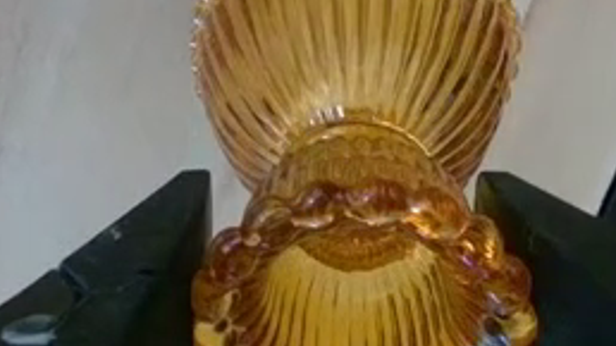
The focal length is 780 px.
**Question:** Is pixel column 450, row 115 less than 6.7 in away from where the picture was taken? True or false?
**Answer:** true

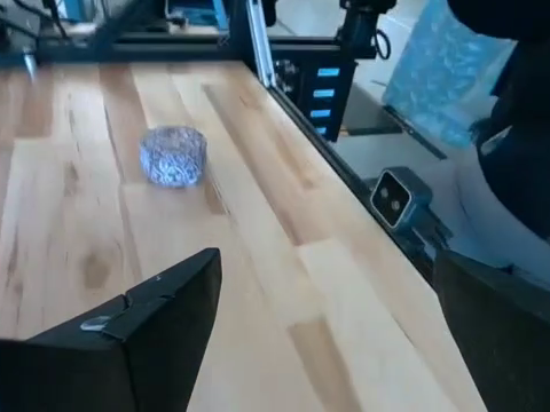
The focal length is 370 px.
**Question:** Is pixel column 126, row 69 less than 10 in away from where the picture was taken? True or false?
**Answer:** false

